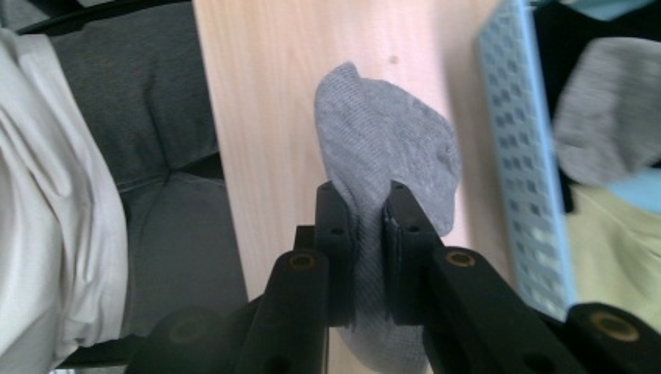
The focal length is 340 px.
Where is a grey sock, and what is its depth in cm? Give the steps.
Pixel: (608, 108)
Opposite edges: (607, 38), (607, 183)
Span in pixels = 183 − 38 = 145 px
True span ≈ 9.7 cm
Depth = focal length × true span ÷ span in pixels = 340 × 9.7 ÷ 145 = 22.7 cm
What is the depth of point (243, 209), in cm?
27.7
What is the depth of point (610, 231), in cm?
24.4
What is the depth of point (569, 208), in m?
0.243
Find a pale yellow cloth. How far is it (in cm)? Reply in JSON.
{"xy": [613, 229], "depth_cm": 24.4}
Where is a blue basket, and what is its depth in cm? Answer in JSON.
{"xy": [509, 41], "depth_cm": 20.1}
